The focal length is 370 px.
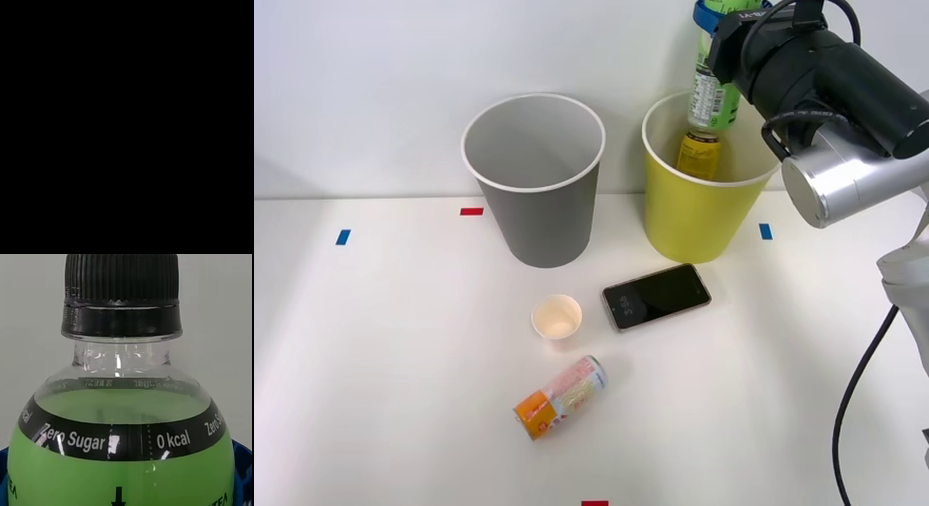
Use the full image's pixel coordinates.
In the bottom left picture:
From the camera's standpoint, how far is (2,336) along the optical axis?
209mm

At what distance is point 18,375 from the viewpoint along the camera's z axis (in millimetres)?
219

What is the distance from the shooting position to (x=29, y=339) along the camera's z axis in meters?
0.209

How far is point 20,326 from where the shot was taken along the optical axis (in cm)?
20.6

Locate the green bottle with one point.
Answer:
(123, 491)
